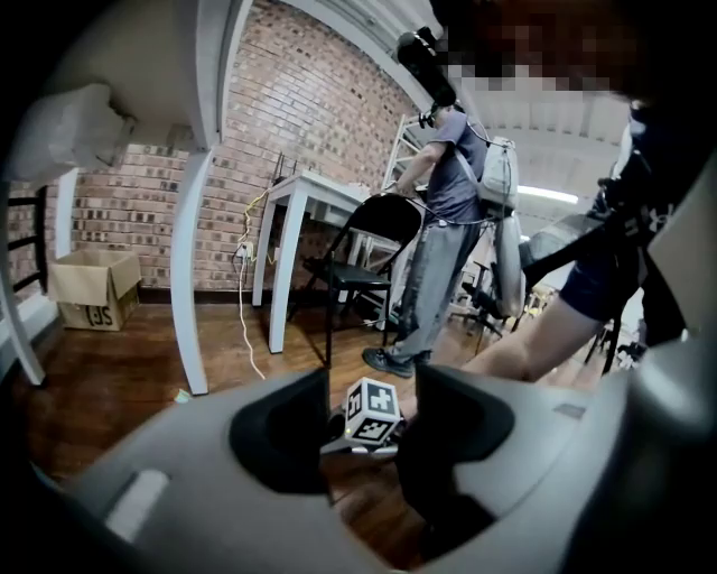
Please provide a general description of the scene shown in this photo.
The photo shows an indoor room with a patterned brick wall, a wooden floor and tables, viewed past the jaws of a gripper. A person wearing equipment on the back stands at a table near a chair, and another person is partly visible on the right. A small cube bearing black-and-white markers is visible between the gripper's jaws.

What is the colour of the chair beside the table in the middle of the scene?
Black

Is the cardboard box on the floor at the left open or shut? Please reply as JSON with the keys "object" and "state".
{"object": "cardboard box", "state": "open"}

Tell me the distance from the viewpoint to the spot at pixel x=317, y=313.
The depth of the spot at pixel x=317, y=313 is 115.3 cm.

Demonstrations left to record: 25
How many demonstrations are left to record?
There are 25 demonstrations left to record.

